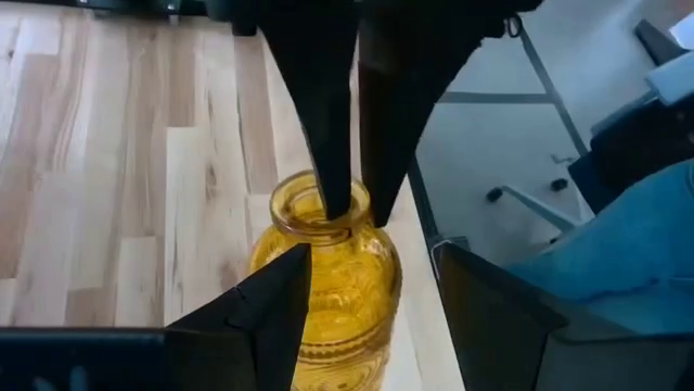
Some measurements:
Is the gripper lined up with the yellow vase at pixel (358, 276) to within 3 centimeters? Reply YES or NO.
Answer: YES
